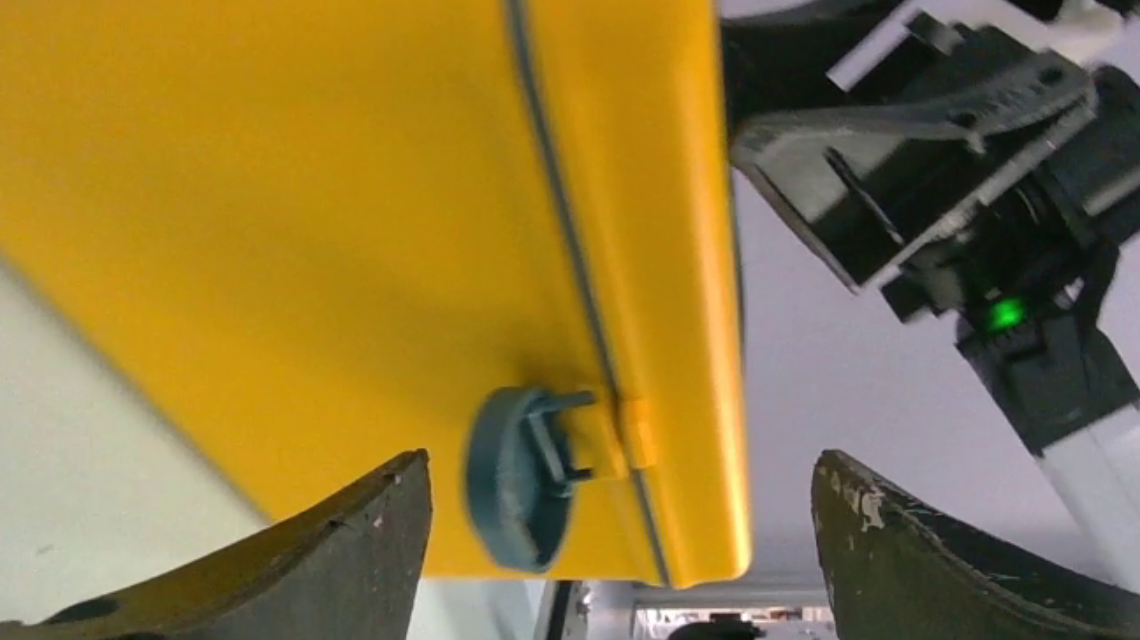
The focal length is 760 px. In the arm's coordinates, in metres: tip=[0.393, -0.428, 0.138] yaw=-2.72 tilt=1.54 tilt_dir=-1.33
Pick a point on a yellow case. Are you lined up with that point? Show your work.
Yellow case: at (236, 134)
Spot straight below the gripper: (60, 509)
Error right in the image ≈ -0.055 m (measured in the arm's xy plane; from this camera angle, the point appears right of the landing spot)
Error up in the image ≈ 0.046 m
Image right, in the arm's axes = (cos(yaw), sin(yaw)) = (cos(-2.72), sin(-2.72)) = (-0.912, -0.409)
Image up, in the arm's axes = (-sin(yaw), cos(yaw)) = (0.409, -0.912)
Move = error right × image right + error up × image up = -0.055 × (-0.912, -0.409) + 0.046 × (0.409, -0.912) = (0.069, -0.019) m
Target = tip + move = (0.393, -0.428) + (0.069, -0.019) = (0.462, -0.447) m
Distance to move = √(0.069² + (-0.019)²) = 0.072 m
Lined up (within 0.02 m)? 0.072 ≥ 0.02, so no
